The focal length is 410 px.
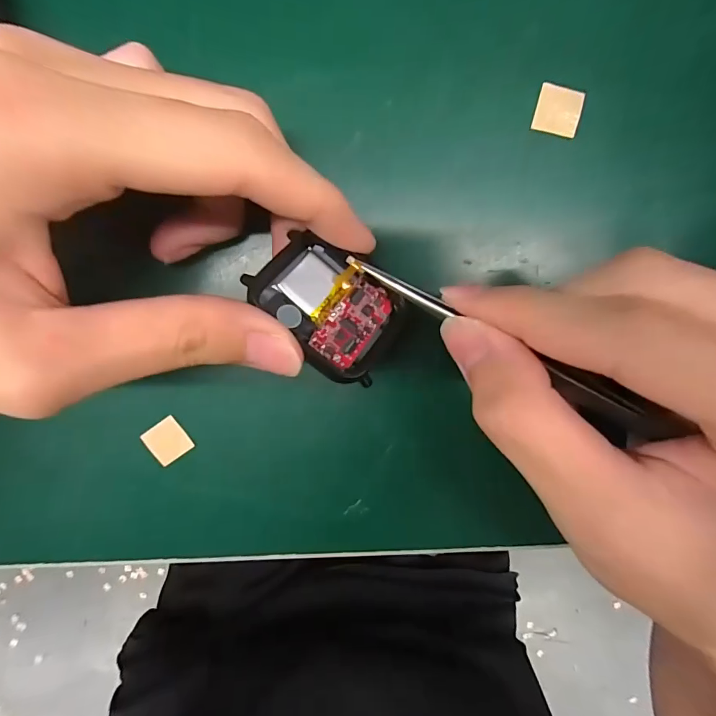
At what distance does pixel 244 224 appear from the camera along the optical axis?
5.59 inches

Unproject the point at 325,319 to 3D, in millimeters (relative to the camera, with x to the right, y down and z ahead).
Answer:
(-10, -12, 127)

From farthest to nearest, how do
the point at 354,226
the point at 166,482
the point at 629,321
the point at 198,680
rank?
the point at 198,680
the point at 166,482
the point at 354,226
the point at 629,321

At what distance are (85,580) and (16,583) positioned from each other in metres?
0.154

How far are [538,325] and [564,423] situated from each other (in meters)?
0.026

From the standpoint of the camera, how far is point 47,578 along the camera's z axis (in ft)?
3.166

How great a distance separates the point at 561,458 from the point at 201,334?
0.318 ft

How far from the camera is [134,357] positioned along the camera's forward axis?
0.334 ft

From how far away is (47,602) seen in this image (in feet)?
3.158

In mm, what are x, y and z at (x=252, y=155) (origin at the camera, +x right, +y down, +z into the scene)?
(-25, -48, 98)

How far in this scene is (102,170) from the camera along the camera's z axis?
8.4 centimetres

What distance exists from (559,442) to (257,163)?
10.1 centimetres

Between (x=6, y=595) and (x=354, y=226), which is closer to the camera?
(x=354, y=226)

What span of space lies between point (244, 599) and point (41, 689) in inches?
45.74

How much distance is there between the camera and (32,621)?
3.224 ft

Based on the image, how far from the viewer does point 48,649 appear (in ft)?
3.264

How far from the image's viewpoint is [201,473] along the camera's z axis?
162 millimetres

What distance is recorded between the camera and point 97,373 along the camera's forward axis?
0.099 m

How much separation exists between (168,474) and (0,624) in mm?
1270

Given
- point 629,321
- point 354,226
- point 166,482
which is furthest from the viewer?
point 166,482

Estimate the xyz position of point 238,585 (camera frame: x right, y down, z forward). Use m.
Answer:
(-0.095, 0.181, 0.328)

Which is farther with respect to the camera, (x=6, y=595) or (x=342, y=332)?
(x=6, y=595)

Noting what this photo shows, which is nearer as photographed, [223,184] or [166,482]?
[223,184]
